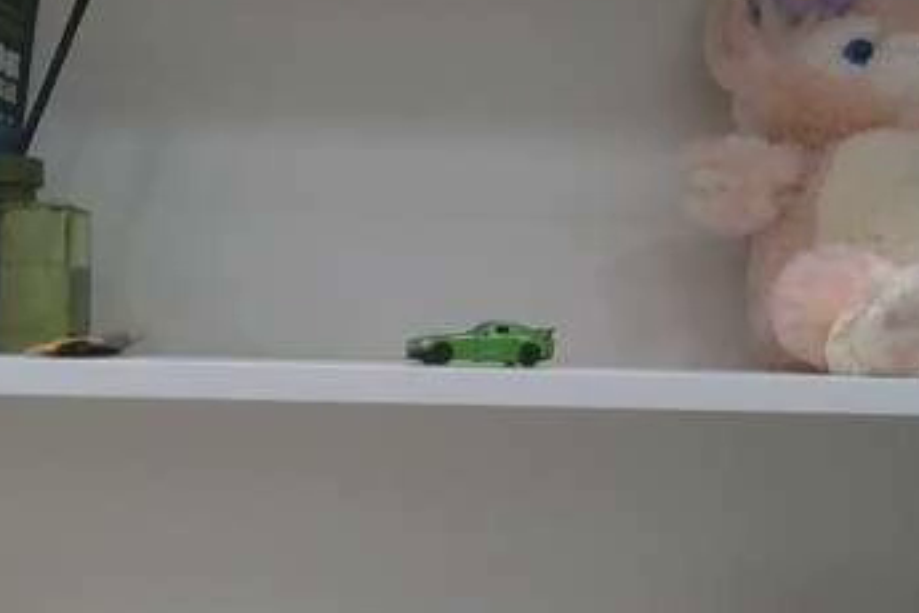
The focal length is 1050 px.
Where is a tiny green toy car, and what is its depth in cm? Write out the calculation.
Position in the image: (478, 342)
Endpoints: (406, 345), (555, 345)
Size in the image = 555 - 406 = 149 px
Actual size ≈ 8.3 cm
Depth = focal length * actual size / size in the image = 1050 * 8.3 / 149 = 58.5 cm
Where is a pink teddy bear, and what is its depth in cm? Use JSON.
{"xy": [891, 190], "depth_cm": 63.4}
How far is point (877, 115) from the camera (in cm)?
64.4
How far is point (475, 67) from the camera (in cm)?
73.8
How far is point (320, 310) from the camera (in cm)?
75.2
